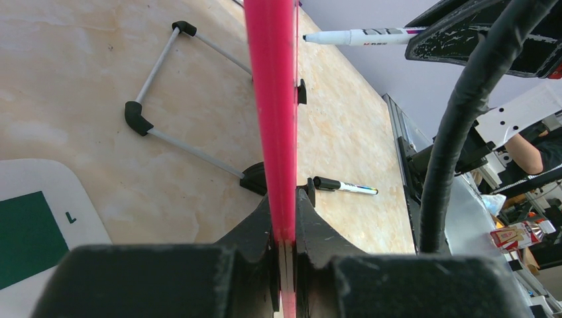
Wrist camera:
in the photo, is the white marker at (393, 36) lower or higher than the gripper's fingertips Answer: higher
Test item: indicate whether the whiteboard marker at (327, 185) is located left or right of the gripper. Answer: right
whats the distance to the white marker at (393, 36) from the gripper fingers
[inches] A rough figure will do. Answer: 5
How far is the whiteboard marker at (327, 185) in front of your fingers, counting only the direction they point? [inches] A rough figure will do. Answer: 4
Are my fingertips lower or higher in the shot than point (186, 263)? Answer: higher
